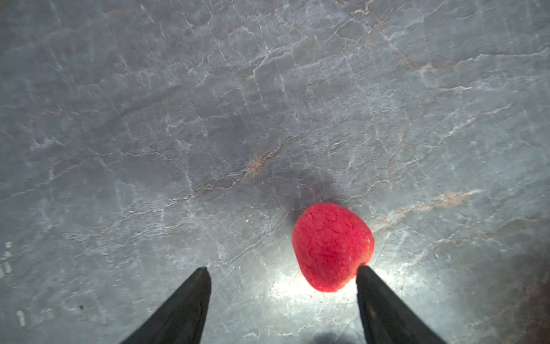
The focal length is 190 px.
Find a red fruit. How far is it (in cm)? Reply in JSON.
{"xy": [333, 240], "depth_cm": 11.6}
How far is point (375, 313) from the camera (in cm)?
8.0
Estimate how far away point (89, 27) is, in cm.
18.1
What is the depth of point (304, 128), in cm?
16.8
